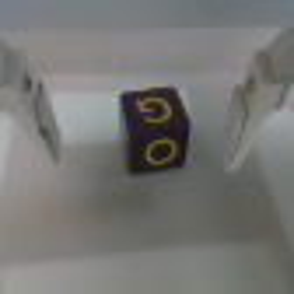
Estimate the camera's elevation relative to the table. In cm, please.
It's 18.1 cm up.
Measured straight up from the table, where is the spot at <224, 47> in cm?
It's 2.0 cm up.
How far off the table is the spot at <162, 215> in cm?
Its height is 0.0 cm.
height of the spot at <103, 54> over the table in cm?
It's 1.6 cm up.
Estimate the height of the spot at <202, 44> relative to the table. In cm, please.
Its height is 2.2 cm.
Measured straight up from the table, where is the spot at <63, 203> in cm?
It's 0.0 cm up.
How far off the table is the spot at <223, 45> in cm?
It's 2.1 cm up.
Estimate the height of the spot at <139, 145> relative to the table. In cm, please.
It's 2.7 cm up.
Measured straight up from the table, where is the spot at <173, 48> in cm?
Its height is 1.8 cm.
